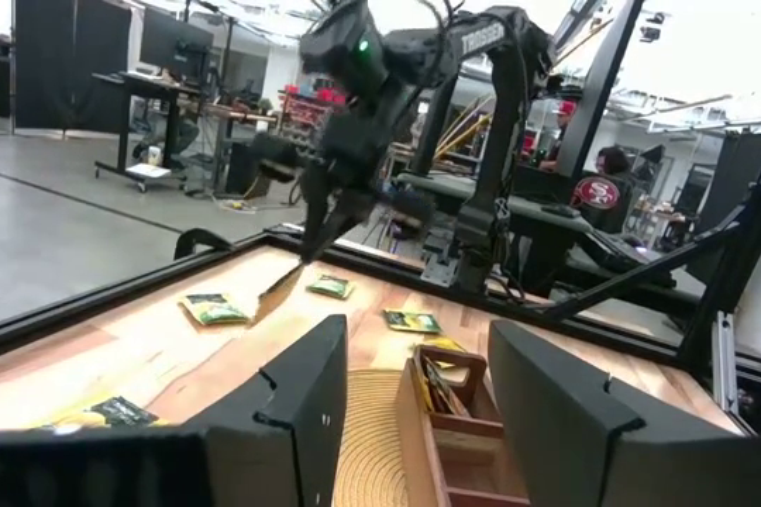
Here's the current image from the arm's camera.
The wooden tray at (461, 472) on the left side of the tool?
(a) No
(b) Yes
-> a
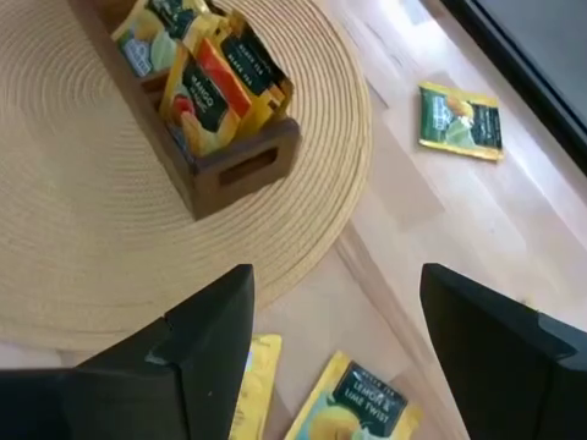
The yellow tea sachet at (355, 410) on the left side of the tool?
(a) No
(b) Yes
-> a
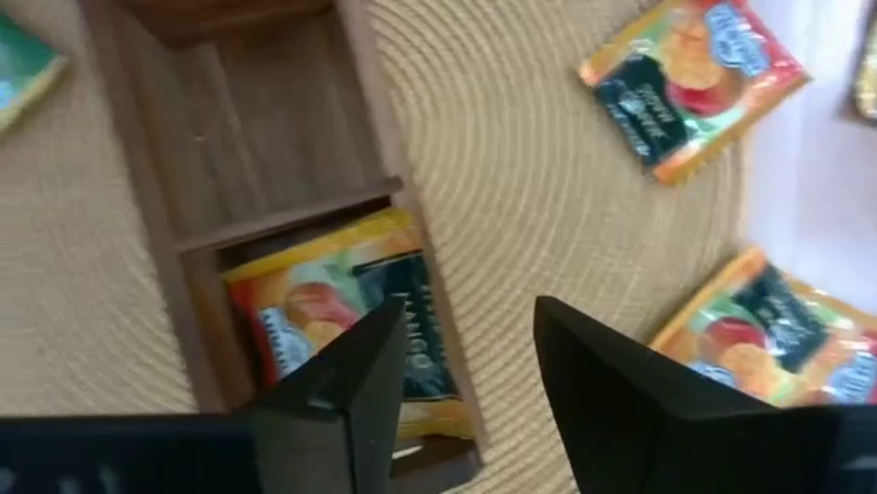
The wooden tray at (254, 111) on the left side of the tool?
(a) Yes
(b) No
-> a
